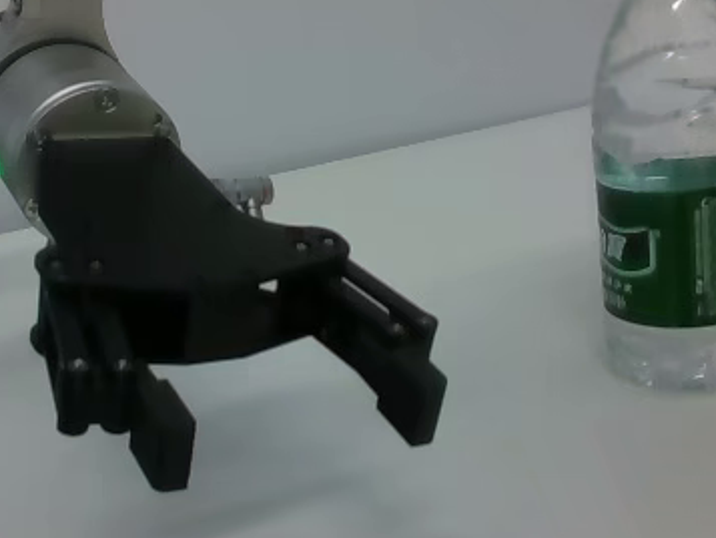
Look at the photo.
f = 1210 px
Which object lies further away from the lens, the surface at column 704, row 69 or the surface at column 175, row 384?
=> The surface at column 175, row 384
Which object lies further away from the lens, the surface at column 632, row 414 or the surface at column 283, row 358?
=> The surface at column 283, row 358
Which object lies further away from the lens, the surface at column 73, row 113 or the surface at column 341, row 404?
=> The surface at column 341, row 404
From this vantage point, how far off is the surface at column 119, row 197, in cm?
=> Around 33.6 cm
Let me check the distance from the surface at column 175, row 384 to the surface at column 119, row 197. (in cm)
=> Around 21.9 cm
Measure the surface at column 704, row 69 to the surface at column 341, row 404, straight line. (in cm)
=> Around 19.0 cm
